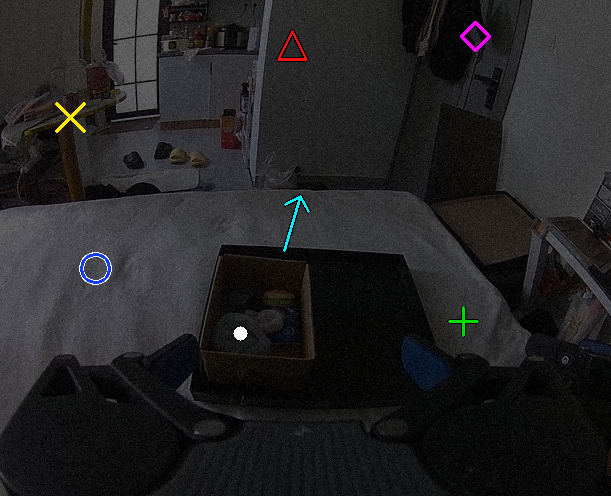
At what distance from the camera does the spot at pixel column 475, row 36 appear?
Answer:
108.3 cm
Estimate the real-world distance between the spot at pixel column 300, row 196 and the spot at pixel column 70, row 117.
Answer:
83.0 cm
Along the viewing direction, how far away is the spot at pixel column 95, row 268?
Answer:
58.6 cm
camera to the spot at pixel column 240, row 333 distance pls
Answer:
42.6 cm
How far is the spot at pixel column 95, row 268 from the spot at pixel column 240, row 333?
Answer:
41.9 cm
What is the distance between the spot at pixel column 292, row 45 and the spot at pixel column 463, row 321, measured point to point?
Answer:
153.7 cm
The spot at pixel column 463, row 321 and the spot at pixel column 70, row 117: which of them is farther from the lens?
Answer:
the spot at pixel column 70, row 117
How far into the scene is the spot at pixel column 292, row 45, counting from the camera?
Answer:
141.1 cm
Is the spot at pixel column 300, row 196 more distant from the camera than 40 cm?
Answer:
yes
